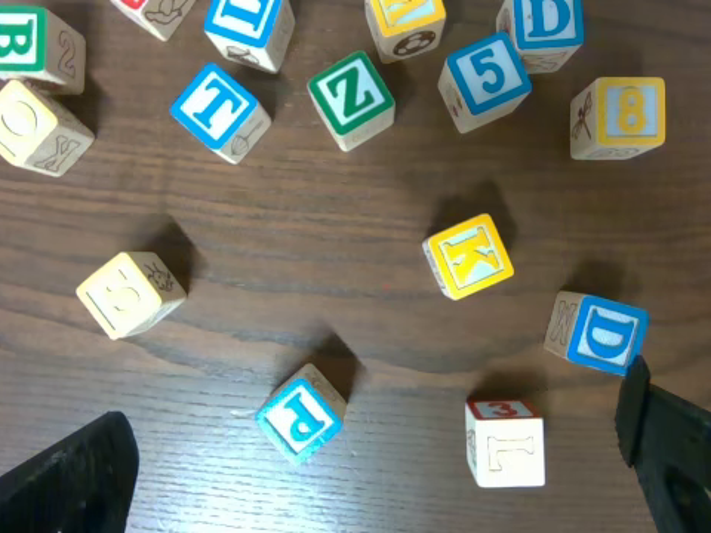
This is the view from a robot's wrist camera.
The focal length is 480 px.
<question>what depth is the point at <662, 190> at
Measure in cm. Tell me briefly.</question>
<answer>The point at <662, 190> has a depth from the camera of 23.8 cm.</answer>
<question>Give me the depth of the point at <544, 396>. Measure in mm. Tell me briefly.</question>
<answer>The point at <544, 396> has a depth from the camera of 241 mm.</answer>
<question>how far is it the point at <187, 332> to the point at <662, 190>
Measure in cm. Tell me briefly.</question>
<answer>Measured point to point, the point at <187, 332> and the point at <662, 190> are 25.2 cm apart.</answer>
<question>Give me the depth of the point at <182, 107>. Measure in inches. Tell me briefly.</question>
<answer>The range from the camera to the point at <182, 107> is 8.5 in.</answer>
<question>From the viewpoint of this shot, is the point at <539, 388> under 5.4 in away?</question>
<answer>No</answer>
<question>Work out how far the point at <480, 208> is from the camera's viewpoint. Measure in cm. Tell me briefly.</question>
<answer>The distance from the camera to the point at <480, 208> is 24.2 cm.</answer>
